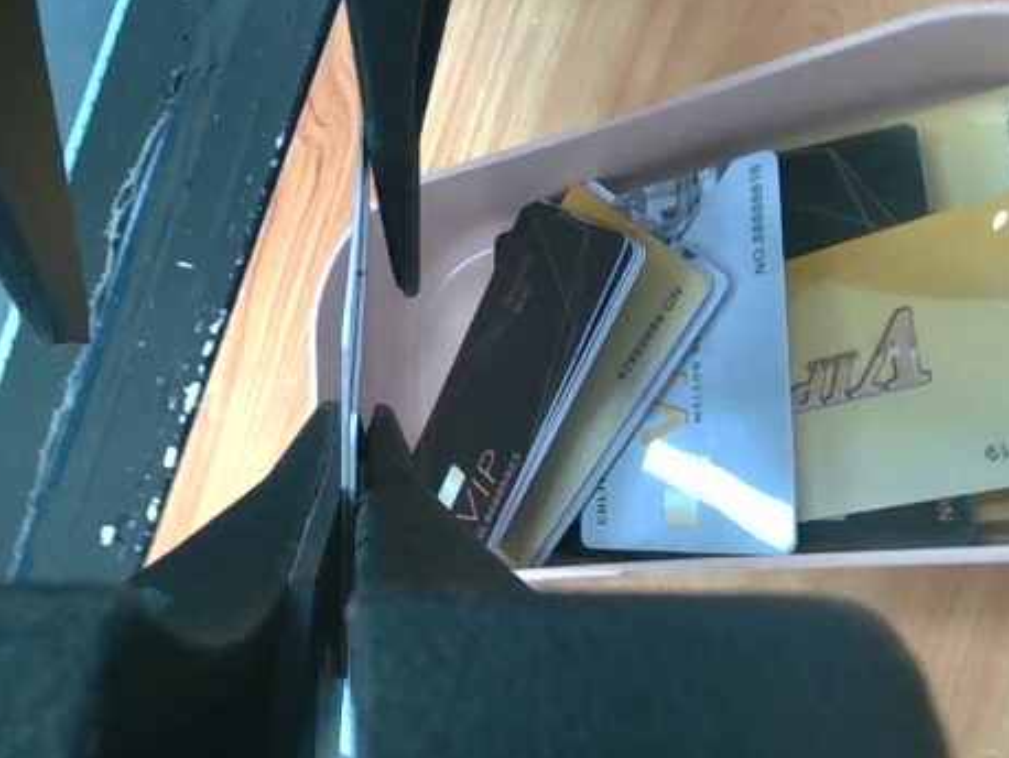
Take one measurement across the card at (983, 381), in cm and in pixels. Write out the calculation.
Physical span ≈ 5.4 cm
Edge pixels: (955, 209), (1001, 488)
Apparent span = √((1001 - 955)² + (488 - 209)²) = 283 px
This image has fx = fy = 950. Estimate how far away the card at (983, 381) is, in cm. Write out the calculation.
Distance from the camera = focal length × physical span / apparent span = 950 × 5.4 / 283 = 18.1 cm
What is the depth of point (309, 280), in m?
0.318
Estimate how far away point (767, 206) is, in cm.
20.2
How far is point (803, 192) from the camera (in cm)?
20.4
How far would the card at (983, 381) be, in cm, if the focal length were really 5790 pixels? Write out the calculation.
Distance from the camera = focal length × physical span / apparent span = 5790 × 5.4 / 283 = 110.5 cm
